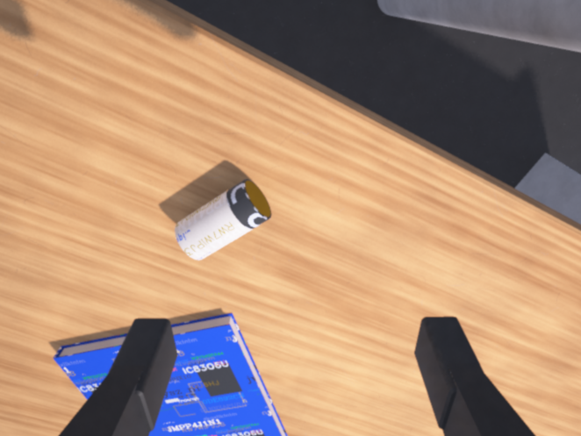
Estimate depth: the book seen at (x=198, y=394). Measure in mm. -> 303 mm
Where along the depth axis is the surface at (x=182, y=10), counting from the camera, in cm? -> 20.4 cm
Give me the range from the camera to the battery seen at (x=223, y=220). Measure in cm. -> 21.0 cm
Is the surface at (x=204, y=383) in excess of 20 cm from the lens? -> yep
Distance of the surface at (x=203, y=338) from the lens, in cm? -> 27.2 cm
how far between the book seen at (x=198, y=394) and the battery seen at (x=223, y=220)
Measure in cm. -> 16.8 cm
